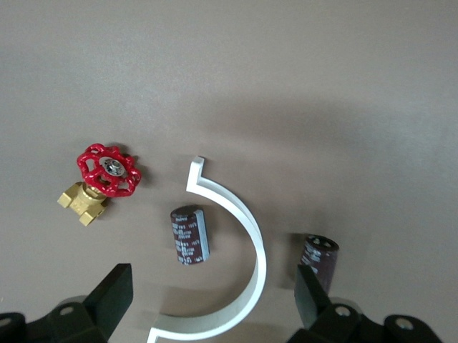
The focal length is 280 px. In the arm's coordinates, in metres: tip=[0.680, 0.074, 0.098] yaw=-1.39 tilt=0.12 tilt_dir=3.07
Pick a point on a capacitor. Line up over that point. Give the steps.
Capacitor: pixel (188, 221)
Going straight down, the gripper lands at: (223, 218)
Gap right in the picture ≈ -0.027 m
Gap up in the picture ≈ 0.009 m
Picture right, in the arm's axes = (cos(yaw), sin(yaw)) = (cos(-1.39), sin(-1.39)) = (0.180, -0.984)
Picture up, in the arm's axes = (-sin(yaw), cos(yaw)) = (0.984, 0.180)
Move = gap right × picture right + gap up × picture up = -0.027 × (0.180, -0.984) + 0.009 × (0.984, 0.180) = (0.004, 0.028) m
New position = tip + move = (0.680, 0.074) + (0.004, 0.028) = (0.684, 0.102) m
Length of the move = √(0.004² + 0.028²) = 0.028 m
Lined up before the move (within 0.02 m)? 0.028 ≥ 0.02, so no
